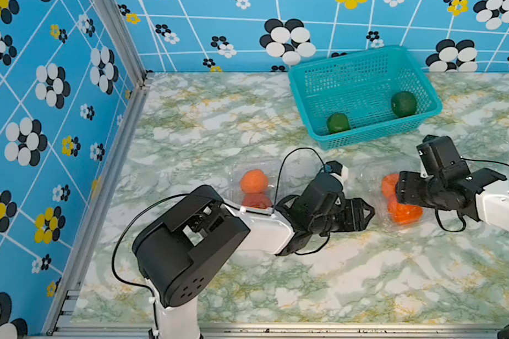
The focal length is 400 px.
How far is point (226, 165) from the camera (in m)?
1.035
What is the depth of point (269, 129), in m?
1.101
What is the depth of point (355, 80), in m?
1.188
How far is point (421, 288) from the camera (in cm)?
84.2
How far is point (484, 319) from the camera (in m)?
0.803
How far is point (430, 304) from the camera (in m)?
0.822
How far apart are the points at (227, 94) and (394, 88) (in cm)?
49.3
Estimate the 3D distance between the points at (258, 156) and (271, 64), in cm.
32.8
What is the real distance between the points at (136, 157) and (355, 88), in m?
0.633
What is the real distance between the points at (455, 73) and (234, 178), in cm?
74.0
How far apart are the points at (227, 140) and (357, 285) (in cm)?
49.0
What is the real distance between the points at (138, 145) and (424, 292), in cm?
78.5
